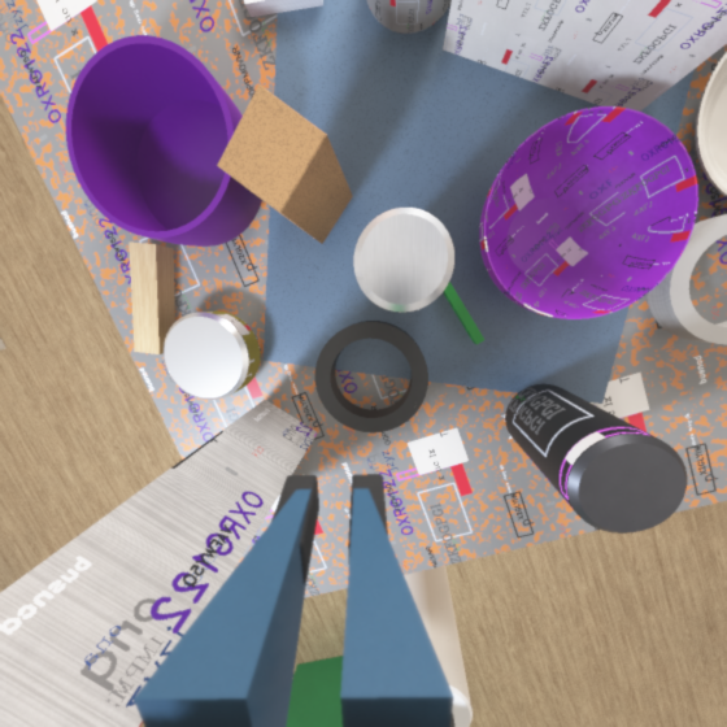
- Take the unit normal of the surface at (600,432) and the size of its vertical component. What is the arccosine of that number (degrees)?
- 89°.
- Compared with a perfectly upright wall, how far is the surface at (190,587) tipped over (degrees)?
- 0°.
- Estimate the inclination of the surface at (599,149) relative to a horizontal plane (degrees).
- 62°.
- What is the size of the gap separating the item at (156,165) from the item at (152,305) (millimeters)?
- 8 mm.
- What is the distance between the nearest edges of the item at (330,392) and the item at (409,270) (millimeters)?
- 16 mm.
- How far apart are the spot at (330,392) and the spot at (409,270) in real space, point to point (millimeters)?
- 163 mm.
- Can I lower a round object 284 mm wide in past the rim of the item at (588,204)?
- No.
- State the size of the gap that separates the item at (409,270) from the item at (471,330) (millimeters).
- 10 mm.
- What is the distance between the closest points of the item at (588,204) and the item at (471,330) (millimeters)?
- 33 mm.
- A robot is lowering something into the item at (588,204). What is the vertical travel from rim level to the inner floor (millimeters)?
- 60 mm.
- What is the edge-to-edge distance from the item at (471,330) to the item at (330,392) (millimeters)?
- 45 mm.
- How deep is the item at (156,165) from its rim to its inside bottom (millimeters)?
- 57 mm.
